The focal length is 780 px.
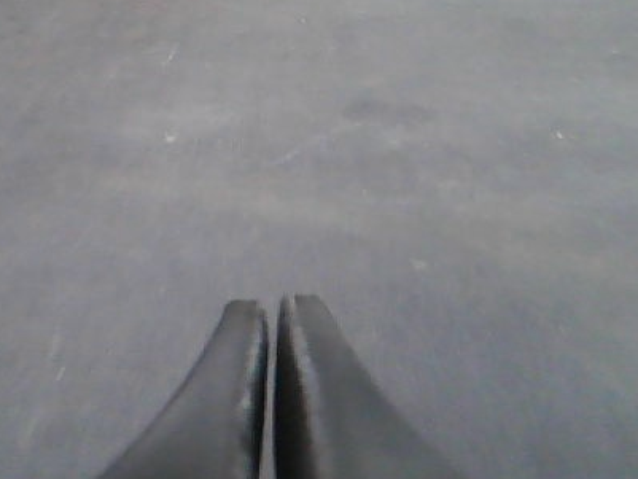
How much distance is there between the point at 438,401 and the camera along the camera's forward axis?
13.61 inches

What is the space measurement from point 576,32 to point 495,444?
22.72 inches

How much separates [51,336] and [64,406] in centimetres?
4.7

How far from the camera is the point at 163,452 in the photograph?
7.9cm

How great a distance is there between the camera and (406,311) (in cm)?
39.5

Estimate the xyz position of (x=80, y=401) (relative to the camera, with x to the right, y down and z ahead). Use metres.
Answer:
(-0.099, 0.067, 0.335)

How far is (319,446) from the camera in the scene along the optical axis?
0.266 feet

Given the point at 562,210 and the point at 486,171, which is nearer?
the point at 562,210

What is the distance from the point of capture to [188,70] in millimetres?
668

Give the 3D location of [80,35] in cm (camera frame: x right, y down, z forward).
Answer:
(-23.0, -19.6, 73.8)

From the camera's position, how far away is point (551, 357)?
14.65 inches

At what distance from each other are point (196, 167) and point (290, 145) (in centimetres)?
7.2

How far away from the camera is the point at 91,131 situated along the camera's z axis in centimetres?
55.5

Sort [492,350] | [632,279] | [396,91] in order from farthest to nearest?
[396,91]
[632,279]
[492,350]

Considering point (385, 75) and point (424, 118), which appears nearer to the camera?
point (424, 118)

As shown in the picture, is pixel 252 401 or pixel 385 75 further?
pixel 385 75

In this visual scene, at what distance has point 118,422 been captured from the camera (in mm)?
326

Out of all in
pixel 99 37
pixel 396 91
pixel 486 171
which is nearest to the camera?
pixel 486 171

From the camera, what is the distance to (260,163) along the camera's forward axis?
0.52 meters

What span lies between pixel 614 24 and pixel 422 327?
56.7 cm

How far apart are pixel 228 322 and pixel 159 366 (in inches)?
10.06

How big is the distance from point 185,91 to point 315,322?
0.54 meters

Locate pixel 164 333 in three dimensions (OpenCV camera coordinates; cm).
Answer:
(-7.2, 4.4, 37.3)
